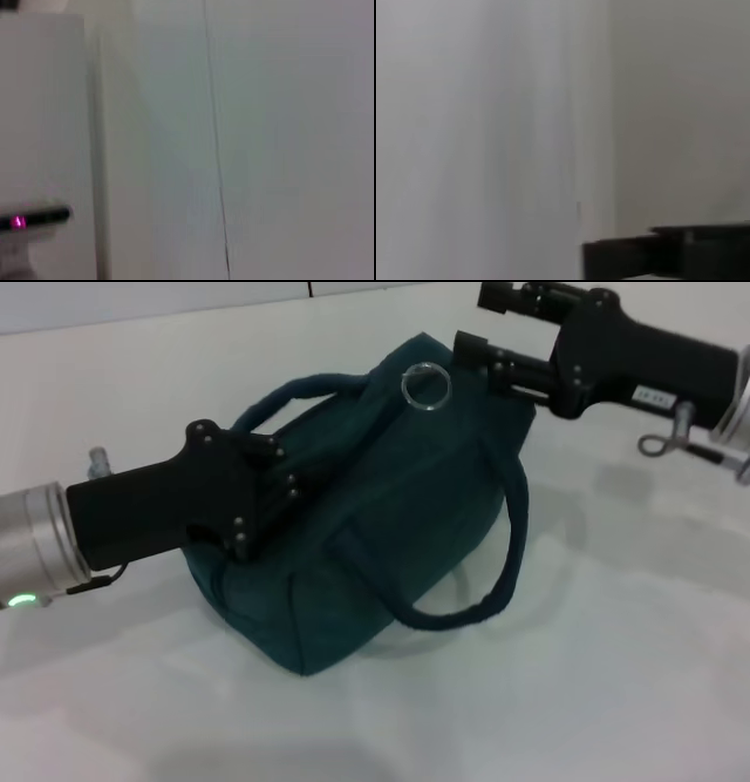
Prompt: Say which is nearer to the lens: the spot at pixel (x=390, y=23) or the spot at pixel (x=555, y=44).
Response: The spot at pixel (x=390, y=23)

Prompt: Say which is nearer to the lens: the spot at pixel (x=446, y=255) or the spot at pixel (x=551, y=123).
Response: The spot at pixel (x=446, y=255)

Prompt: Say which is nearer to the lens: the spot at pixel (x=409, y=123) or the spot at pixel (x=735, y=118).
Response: The spot at pixel (x=409, y=123)

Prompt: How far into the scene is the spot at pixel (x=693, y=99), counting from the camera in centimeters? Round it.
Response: About 164 cm

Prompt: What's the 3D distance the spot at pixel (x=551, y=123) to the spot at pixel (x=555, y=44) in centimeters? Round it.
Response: About 15 cm

